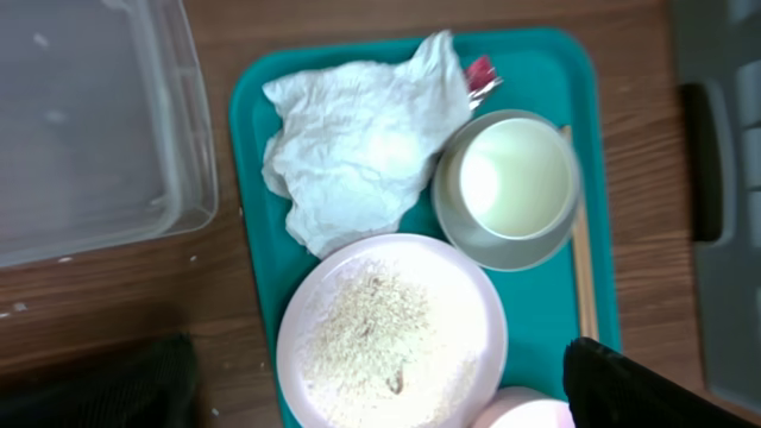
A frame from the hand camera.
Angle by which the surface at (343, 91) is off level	22 deg
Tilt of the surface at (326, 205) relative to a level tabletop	22 deg
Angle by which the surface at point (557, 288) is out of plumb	89 deg
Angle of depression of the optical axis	79 deg
